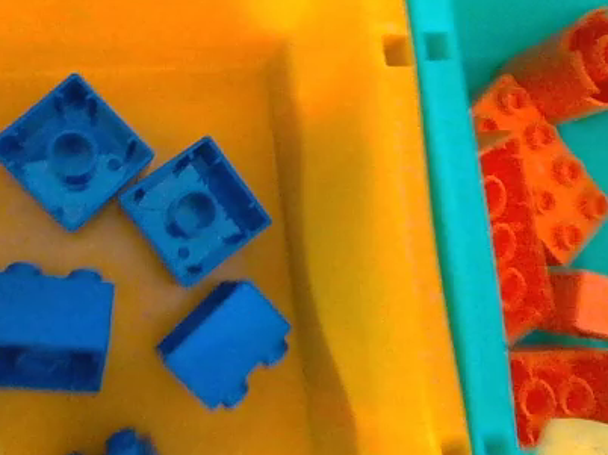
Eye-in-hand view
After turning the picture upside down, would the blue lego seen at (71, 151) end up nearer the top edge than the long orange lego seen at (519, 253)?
No.

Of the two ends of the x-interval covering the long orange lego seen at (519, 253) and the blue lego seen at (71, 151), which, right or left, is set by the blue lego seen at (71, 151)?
Left.

